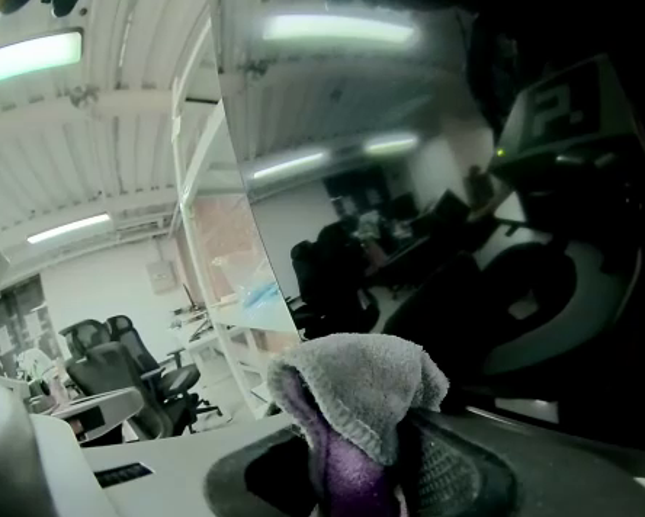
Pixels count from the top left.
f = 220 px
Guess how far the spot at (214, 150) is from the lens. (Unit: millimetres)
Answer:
530 mm
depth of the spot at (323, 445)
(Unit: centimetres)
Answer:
5.0 cm
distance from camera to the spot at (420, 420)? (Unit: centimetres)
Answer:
5.3 cm
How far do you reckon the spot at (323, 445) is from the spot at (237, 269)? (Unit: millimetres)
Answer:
443 mm
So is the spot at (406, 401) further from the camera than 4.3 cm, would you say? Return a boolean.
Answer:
True
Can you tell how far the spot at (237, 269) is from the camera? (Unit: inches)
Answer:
17.9 in
